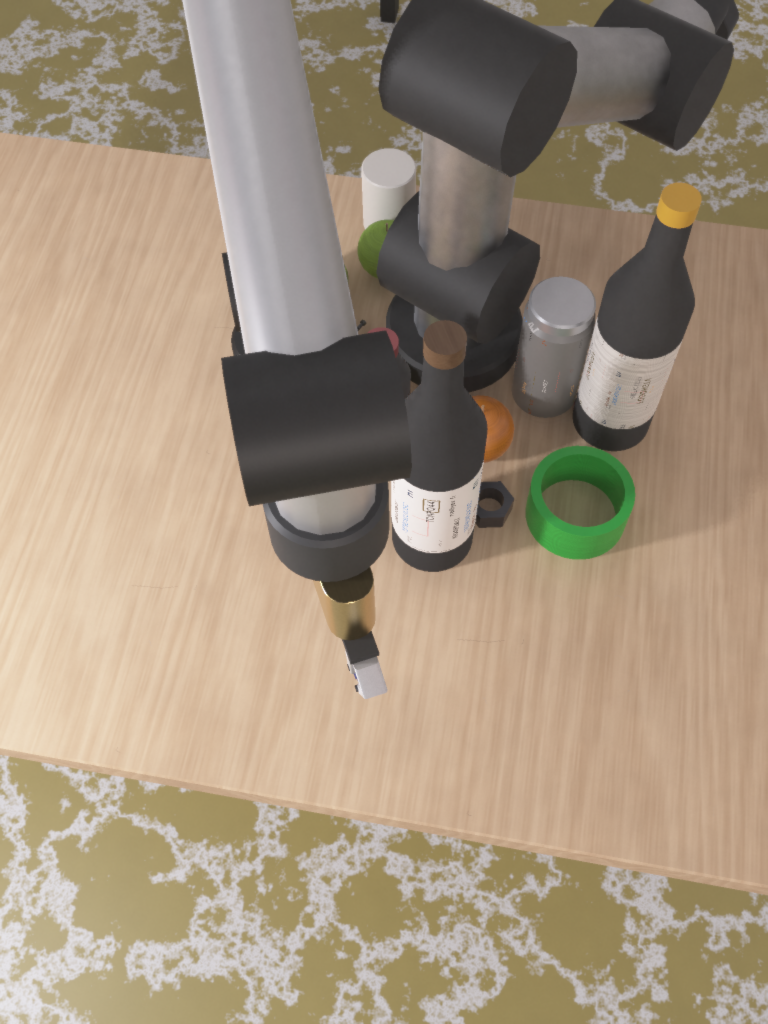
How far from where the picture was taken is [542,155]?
208.9 centimetres

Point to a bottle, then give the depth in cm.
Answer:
[440,459], 82.6 cm

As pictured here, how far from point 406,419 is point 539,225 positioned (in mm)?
764

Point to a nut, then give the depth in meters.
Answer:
(498, 495), 1.020 meters

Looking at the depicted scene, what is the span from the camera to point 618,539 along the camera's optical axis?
1.002m

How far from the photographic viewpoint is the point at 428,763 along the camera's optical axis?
0.911 metres

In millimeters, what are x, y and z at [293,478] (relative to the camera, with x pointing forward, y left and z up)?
(507, 43, 16)

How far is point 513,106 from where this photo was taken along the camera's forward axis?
0.781 metres

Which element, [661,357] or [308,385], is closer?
[308,385]

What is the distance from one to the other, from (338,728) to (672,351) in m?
0.432

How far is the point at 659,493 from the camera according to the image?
103.2 cm

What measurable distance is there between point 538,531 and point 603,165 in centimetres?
130.9

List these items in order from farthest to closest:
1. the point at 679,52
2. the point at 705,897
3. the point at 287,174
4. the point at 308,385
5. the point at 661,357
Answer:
the point at 705,897
the point at 679,52
the point at 661,357
the point at 287,174
the point at 308,385

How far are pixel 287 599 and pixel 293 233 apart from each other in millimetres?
510

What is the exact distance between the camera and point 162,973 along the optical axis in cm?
140.0

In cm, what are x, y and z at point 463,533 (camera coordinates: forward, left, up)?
(94.7, -7.0, -1.9)

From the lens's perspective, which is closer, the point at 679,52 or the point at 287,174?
the point at 287,174

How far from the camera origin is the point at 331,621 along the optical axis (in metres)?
0.646

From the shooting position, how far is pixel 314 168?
1.780ft
